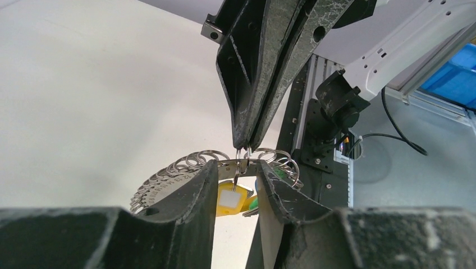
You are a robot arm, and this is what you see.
Q: Say how far the tool tip is from the yellow tag at x=232, y=199. [cm]
A: 2.7 cm.
